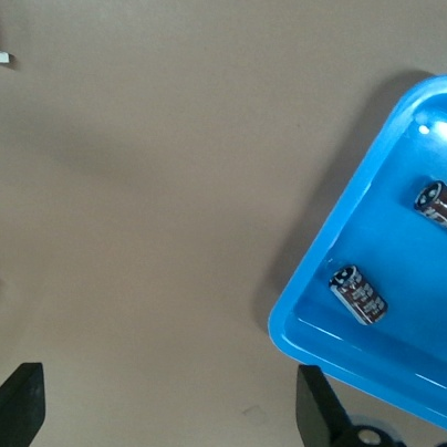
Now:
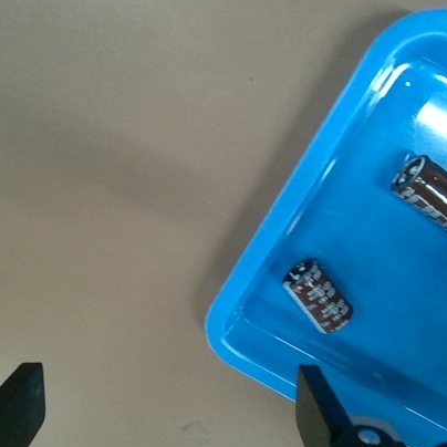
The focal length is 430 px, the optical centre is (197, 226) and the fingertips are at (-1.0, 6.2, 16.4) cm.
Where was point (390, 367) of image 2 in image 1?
[419, 350]
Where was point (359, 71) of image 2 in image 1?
[390, 118]
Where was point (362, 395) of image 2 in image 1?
[397, 374]
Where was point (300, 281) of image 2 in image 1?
[345, 285]
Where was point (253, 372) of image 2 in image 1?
[309, 360]
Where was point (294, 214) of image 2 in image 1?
[340, 232]
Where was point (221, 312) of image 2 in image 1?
[281, 314]
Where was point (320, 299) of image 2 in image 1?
[362, 298]
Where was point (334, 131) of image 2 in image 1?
[372, 164]
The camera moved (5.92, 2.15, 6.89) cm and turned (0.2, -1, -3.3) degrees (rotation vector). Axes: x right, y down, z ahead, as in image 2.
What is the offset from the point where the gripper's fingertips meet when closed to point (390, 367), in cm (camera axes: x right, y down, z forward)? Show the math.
Same point in image 1: (419, 350)
Lens distortion: small
With the camera's turn undone = (419, 350) rotated by (-0.2, 1, 3.3) degrees = (421, 366)
Parallax in x = 421 − 390 = 31 px
Pixels from centre = 421 − 197 = 224 px
Depth = (focal length × move right − pixels from centre × move ahead) ÷ parallax = (430 × 5.92 − 224 × 6.89) ÷ 31 = (2545.6 − 1543.36) ÷ 31 = 1002.24 ÷ 31 = 32.3 cm
Right of the camera ≈ 14.7 cm
Down from the camera ≈ 10.8 cm
Offset = (right, down, depth) − fingertips = (14.7, 10.8, 32.3) − (-1.0, 6.2, 16.4) = (15.7, 4.6, 15.9) cm
Between the fingers? no
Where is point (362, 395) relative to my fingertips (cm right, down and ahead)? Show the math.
Same point in image 1: (397, 374)
Lens distortion: small
With the camera's turn undone = (397, 374) rotated by (-0.2, 1, 3.3) degrees = (397, 388)
Parallax in x = 397 − 362 = 35 px
Pixels from centre = 397 − 197 = 200 px
Depth = (focal length × move right − pixels from centre × move ahead) ÷ parallax = (430 × 5.92 − 200 × 6.89) ÷ 35 = (2545.6 − 1378) ÷ 35 = 1167.6 ÷ 35 = 33.4 cm
Right of the camera ≈ 12.9 cm
Down from the camera ≈ 13.3 cm
Offset = (right, down, depth) − fingertips = (12.9, 13.3, 33.4) − (-1.0, 6.2, 16.4) = (13.9, 7.1, 17.0) cm
Between the fingers? no
